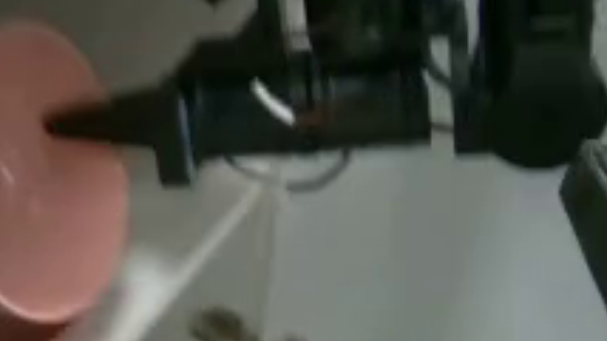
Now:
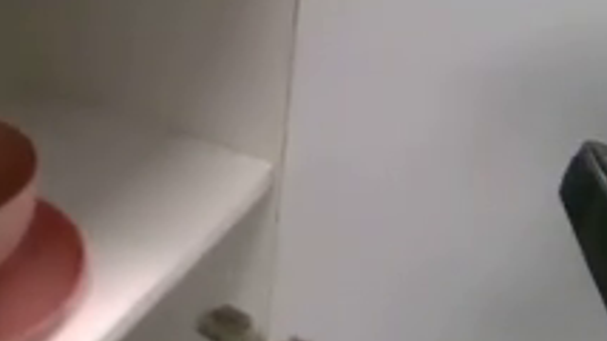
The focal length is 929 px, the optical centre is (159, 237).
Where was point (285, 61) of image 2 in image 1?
hidden
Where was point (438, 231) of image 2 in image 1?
[434, 227]
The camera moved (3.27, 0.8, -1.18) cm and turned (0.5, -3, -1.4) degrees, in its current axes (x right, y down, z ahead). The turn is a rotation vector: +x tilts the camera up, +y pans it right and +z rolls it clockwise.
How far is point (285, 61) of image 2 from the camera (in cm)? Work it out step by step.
Same point in image 1: hidden, so can't triangulate
Depth by eye ≈ 64.5 cm
